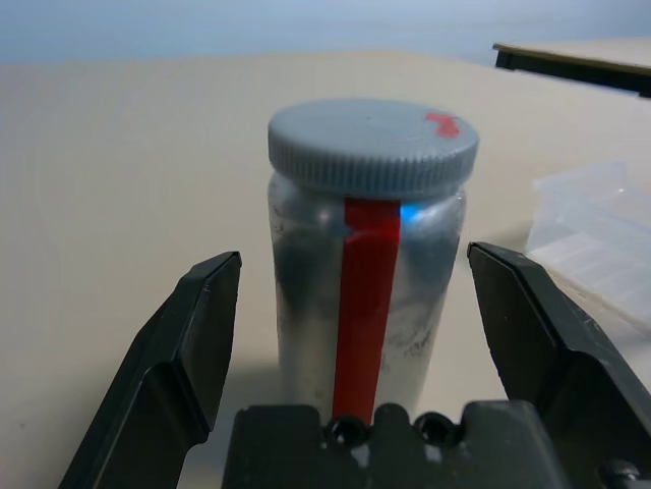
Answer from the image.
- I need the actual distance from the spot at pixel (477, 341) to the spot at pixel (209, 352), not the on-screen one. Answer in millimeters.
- 143 millimeters.
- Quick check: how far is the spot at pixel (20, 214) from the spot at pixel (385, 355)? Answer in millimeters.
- 264 millimeters.
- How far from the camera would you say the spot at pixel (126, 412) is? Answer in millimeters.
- 68 millimeters.
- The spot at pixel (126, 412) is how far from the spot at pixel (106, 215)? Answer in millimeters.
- 231 millimeters.
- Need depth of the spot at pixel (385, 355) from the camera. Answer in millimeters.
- 109 millimeters.
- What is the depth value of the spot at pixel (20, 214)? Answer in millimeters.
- 257 millimeters.
